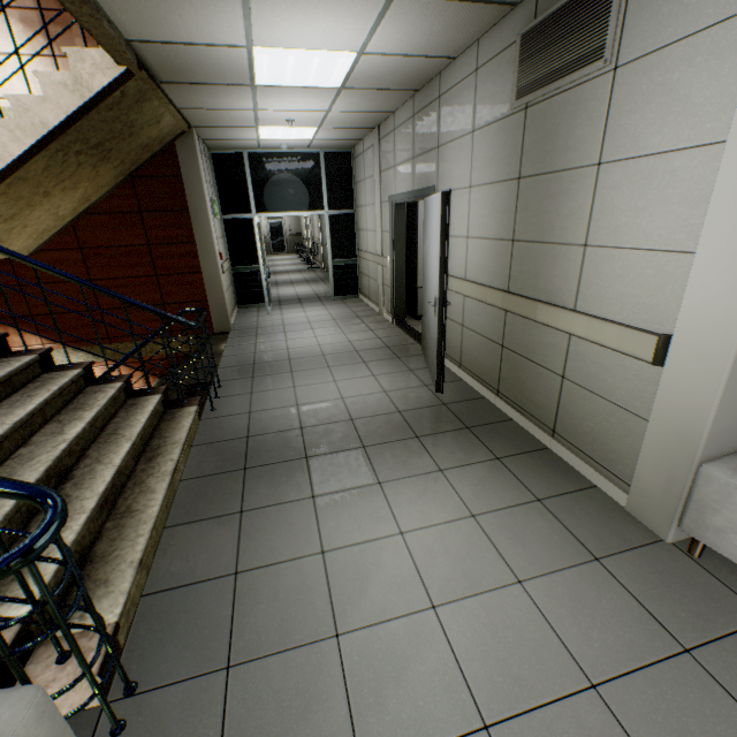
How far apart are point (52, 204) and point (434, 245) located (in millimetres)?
4847

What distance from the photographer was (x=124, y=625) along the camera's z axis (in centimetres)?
181

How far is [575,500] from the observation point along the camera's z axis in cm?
253

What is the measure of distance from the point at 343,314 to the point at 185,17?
5286 mm

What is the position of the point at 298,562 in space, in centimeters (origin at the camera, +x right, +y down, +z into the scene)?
(-41, 114, 217)

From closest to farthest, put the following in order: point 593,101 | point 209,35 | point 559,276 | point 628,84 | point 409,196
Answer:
point 628,84 → point 593,101 → point 559,276 → point 209,35 → point 409,196

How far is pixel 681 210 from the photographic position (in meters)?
1.90

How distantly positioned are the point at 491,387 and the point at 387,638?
2696mm

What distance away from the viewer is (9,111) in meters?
5.14

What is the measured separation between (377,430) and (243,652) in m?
2.02

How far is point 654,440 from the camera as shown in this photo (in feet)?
7.13

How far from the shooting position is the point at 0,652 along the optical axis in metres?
1.14

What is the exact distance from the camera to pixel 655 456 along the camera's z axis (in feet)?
7.14

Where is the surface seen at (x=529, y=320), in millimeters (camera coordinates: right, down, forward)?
(1381, -411, 3168)

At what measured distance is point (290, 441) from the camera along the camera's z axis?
3361mm

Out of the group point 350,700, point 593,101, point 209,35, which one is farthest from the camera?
point 209,35

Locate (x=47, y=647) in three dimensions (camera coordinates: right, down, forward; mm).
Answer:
(-1402, 1221, 1611)

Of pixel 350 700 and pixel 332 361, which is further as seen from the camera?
pixel 332 361

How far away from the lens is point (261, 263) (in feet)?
25.1

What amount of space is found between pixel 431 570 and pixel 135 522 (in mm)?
1817

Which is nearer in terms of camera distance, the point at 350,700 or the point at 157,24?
the point at 350,700

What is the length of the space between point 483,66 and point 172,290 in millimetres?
5652

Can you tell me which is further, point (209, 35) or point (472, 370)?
point (472, 370)
